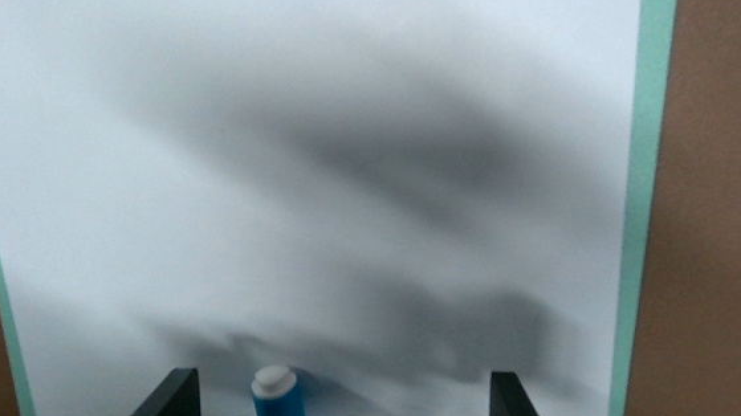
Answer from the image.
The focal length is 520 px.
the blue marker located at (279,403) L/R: left
